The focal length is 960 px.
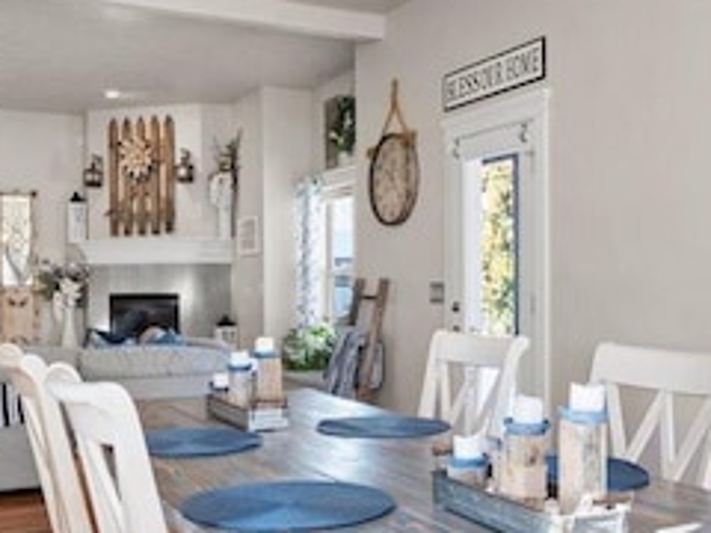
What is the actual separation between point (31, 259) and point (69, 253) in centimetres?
35

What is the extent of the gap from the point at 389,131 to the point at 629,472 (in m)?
4.39

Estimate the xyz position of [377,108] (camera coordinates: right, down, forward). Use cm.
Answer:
(16, -103, 620)

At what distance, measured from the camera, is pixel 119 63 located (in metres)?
7.46

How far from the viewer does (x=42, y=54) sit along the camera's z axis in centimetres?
718

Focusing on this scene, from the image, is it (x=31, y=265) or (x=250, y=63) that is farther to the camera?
(x=31, y=265)

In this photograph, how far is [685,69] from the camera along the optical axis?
358 centimetres

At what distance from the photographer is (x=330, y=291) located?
7.80 metres

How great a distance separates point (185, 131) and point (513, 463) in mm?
7992

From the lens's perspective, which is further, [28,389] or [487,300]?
[487,300]

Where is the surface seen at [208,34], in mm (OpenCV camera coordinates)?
(-970, -1565, 6522)

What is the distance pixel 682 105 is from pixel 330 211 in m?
4.41

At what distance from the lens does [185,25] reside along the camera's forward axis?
6260mm

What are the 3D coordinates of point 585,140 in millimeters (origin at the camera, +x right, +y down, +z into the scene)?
(1024, -559, 4176)

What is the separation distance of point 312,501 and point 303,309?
20.8ft

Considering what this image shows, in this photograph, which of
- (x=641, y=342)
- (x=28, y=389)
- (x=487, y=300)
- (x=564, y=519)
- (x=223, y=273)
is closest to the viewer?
(x=564, y=519)

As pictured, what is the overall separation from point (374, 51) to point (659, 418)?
14.6 ft

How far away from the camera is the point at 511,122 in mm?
4738

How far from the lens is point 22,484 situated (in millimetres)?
5052

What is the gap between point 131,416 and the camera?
1.27 meters

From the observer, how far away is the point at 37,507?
479 cm

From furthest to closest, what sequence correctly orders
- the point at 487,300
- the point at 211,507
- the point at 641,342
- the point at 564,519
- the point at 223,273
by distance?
the point at 223,273 > the point at 487,300 > the point at 641,342 > the point at 211,507 > the point at 564,519

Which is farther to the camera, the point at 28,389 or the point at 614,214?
the point at 614,214
